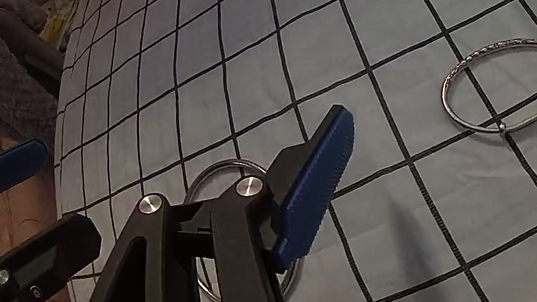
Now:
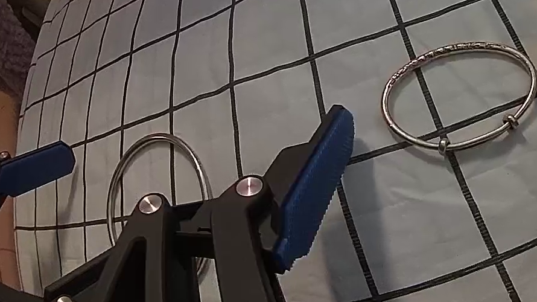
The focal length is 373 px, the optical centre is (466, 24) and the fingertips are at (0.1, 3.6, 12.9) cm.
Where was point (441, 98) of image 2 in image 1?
[491, 90]
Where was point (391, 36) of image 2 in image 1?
[437, 42]
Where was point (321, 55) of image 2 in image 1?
[377, 67]
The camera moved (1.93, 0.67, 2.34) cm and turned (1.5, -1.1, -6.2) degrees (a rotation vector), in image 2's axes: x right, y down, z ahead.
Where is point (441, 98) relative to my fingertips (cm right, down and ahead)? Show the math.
In image 1: (491, 90)
Lens distortion: small
Without the rotation = (491, 90) rotated by (-1.5, 1.1, 6.2) degrees = (490, 103)
Shift in x = 490 - 441 = 49 px
Pixels from centre = 490 - 466 = 24 px
Depth = (focal length × move right - pixels from centre × move ahead) / shift = (373 × 1.93 - 24 × 2.34) / 49 = (719.89 - 56.16) / 49 = 663.73 / 49 = 13.5 cm
Right of the camera = (x - centre x) × depth / focal length = (441 - 466) × 13.5 / 373 = -0.9 cm
Down from the camera = (y - centre y) × depth / focal length = (98 - 24) × 13.5 / 373 = 2.7 cm
Offset = (right, down, depth) - fingertips = (-0.9, 2.7, 13.5) - (0.1, 3.6, 12.9) = (-1.0, -0.9, 0.6) cm
Between the fingers? maybe
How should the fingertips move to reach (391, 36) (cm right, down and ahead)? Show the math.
In image 1: (437, 42)
Lens distortion: small
Without the rotation = (437, 42) rotated by (-1.5, 1.1, 6.2) degrees = (442, 49)
Shift in x = 442 - 391 = 51 px
Pixels from centre = 442 - 466 = -24 px
Depth = (focal length × move right - pixels from centre × move ahead) / shift = (373 × 1.93 - (-24) × 2.34) / 51 = (719.89 - (-56.16)) / 51 = 776.05 / 51 = 15.2 cm
Right of the camera = (x - centre x) × depth / focal length = (391 - 466) × 15.2 / 373 = -3.1 cm
Down from the camera = (y - centre y) × depth / focal length = (36 - 24) × 15.2 / 373 = 0.5 cm
Offset = (right, down, depth) - fingertips = (-3.1, 0.5, 15.2) - (0.1, 3.6, 12.9) = (-3.2, -3.1, 2.3) cm
Between the fingers? no
